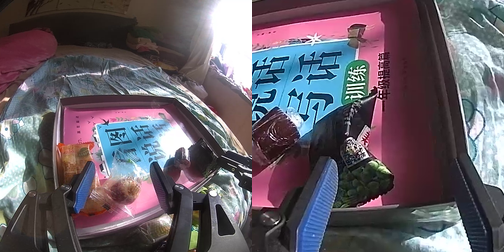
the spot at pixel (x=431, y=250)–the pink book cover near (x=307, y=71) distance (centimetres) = 17.0
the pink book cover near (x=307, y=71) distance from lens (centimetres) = 23.2
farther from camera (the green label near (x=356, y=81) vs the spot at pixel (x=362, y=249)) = green label near (x=356, y=81)
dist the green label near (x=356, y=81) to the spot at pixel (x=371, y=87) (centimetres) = 1.5
